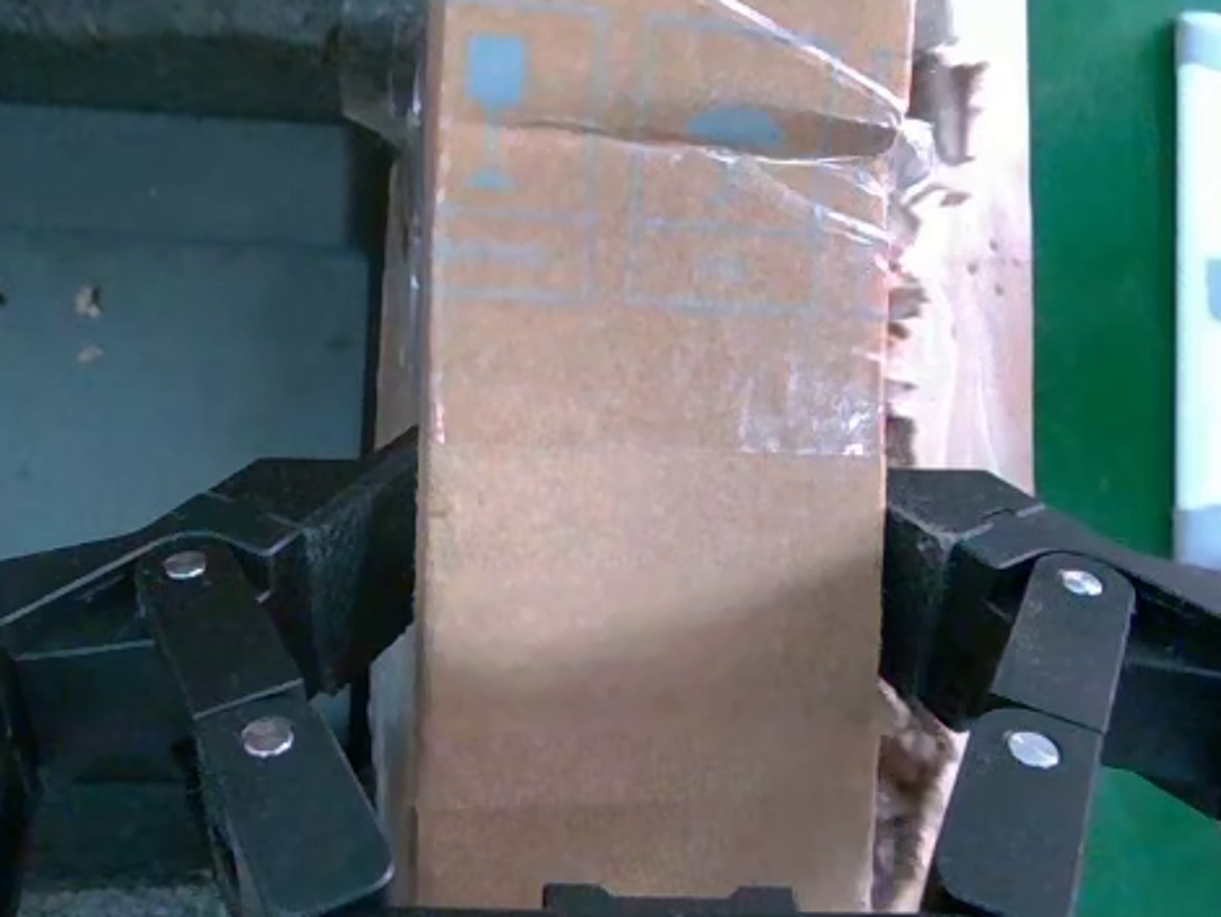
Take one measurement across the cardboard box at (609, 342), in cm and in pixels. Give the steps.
Real size ~ 5.0 cm
Endpoints: (425, 335), (879, 354)
Size in pixels = sqrt((879 - 425)**2 + (354 - 335)**2) = 454 px
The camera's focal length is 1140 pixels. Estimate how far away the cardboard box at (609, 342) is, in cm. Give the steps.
Distance from the camera = focal length * real size / size in pixels = 1140 * 5.0 / 454 = 12.6 cm
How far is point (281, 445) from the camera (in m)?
0.382
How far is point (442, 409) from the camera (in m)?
0.121
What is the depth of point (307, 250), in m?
0.383
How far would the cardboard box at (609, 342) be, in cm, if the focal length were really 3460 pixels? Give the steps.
Distance from the camera = focal length * real size / size in pixels = 3460 * 5.0 / 454 = 38.1 cm
